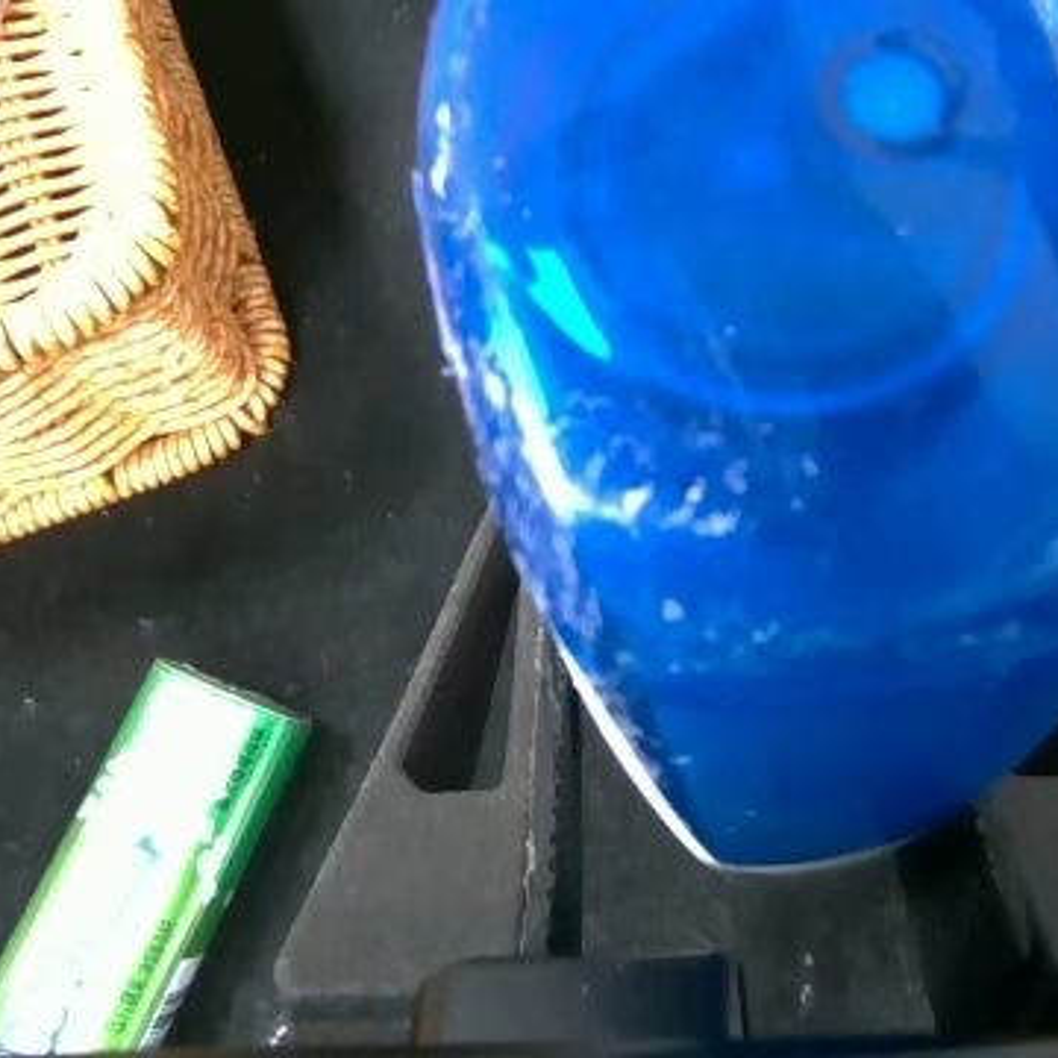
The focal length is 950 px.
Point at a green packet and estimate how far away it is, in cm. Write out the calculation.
Position in the image: (136, 862)
Edge pixels: (56, 848), (216, 928)
Size in the image = √((216 - 56)² + (928 - 848)²) = 179 px
Real size ≈ 3.1 cm
Depth = focal length · real size / size in the image = 950 · 3.1 / 179 = 16.5 cm
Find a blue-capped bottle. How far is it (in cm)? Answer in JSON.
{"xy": [827, 412], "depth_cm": 5.1}
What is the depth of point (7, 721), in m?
0.186
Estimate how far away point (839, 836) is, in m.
0.075
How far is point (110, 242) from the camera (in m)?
0.140
